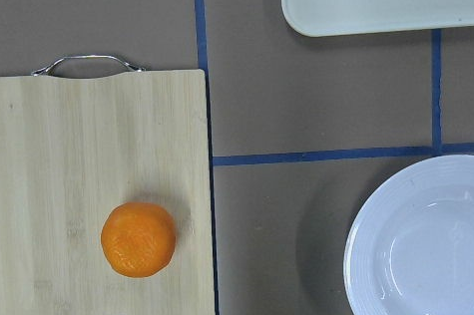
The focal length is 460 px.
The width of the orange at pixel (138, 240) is 7 cm.
